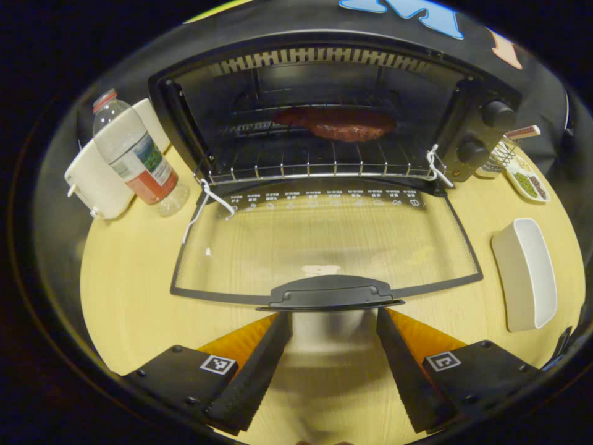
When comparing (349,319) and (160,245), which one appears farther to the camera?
(160,245)

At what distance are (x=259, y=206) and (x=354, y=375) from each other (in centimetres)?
22.1

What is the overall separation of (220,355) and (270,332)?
0.041 metres

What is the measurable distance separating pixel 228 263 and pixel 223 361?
0.133 metres

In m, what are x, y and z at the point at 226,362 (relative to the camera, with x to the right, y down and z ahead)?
(-0.036, 0.072, 0.065)

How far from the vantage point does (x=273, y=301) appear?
0.139 m

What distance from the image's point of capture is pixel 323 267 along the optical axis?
176 mm

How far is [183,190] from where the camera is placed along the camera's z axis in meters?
0.245

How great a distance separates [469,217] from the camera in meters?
0.181

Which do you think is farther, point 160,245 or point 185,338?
point 160,245

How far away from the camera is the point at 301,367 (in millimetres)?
126

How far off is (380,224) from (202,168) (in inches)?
8.09

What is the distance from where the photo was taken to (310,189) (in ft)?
0.759

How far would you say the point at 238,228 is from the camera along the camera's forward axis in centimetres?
21.3

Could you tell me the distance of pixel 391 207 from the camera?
0.665 ft

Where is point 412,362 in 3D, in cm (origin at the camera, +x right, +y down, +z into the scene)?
(5.0, 7.5, 5.7)

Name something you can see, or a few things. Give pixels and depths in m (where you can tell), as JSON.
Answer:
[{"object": "door handle", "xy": [331, 294]}, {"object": "table", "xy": [130, 290]}, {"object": "food", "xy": [336, 123], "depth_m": 0.176}]

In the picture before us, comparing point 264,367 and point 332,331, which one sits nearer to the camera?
point 264,367
